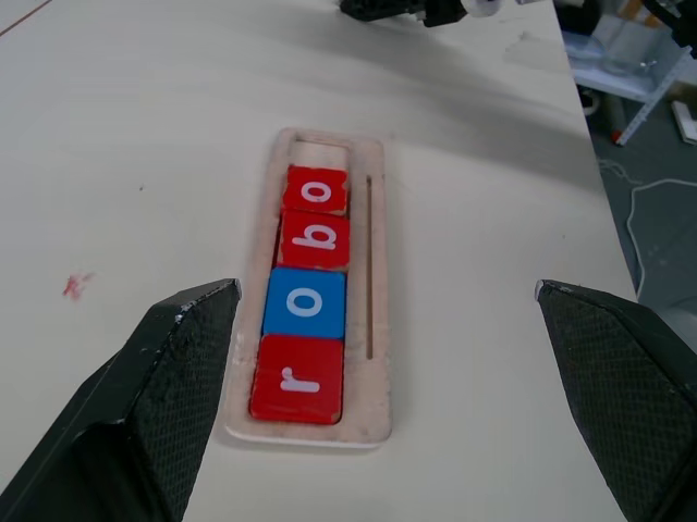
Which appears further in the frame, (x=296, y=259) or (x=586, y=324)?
(x=296, y=259)

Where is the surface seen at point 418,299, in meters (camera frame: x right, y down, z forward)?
(0.031, 0.016, 0.187)

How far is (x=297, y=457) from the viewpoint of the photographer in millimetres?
146

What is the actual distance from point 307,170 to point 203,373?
153 mm

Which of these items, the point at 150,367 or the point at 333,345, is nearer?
the point at 150,367

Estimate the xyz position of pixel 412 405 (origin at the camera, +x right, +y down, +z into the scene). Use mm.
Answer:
(24, 53, 160)

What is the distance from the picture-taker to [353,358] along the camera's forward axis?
0.17m

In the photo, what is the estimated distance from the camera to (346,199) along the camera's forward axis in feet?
0.69

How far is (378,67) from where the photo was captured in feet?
0.94

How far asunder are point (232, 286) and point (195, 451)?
1.41 inches

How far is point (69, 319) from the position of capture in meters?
0.16

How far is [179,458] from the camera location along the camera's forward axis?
0.232 ft

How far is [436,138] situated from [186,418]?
22.1 cm

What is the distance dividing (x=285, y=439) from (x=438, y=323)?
0.255 feet

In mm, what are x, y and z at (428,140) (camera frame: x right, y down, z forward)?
(47, -71, 251)

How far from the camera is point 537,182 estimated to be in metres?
0.25

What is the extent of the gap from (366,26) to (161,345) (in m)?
0.31

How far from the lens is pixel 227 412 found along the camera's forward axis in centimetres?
14.9

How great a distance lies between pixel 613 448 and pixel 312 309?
11.7cm

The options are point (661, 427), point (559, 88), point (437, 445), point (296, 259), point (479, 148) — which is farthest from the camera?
point (559, 88)

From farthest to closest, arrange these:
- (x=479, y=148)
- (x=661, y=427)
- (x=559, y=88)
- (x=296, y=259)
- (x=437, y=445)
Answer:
(x=559, y=88) > (x=479, y=148) > (x=296, y=259) > (x=437, y=445) > (x=661, y=427)

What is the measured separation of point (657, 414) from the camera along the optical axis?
63 millimetres

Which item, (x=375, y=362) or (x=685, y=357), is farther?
(x=375, y=362)
